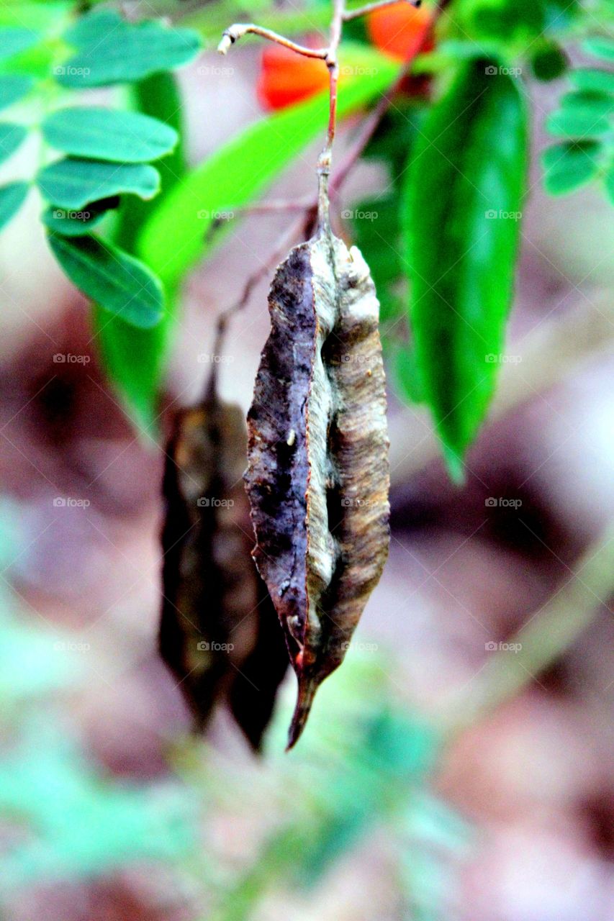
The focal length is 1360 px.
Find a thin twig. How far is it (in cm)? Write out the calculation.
Pixel: (268, 35)
Endpoints: (223, 32), (327, 52)
Span in pixels = √((327 - 223)² + (52 - 32)²) = 106 px
Real span ≈ 1.3 cm
Distance = focal length × real span / span in pixels = 1360 × 1.3 / 106 = 16.7 cm
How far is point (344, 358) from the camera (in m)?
0.170
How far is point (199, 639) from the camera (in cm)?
21.7
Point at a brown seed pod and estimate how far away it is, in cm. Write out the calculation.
Pixel: (319, 457)
Endpoints: (289, 744), (322, 232)
Span in pixels = √((322 - 289)² + (744 - 232)²) = 513 px
Real span ≈ 6.3 cm
Distance = focal length × real span / span in pixels = 1360 × 6.3 / 513 = 16.7 cm
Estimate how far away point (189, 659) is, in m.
0.220
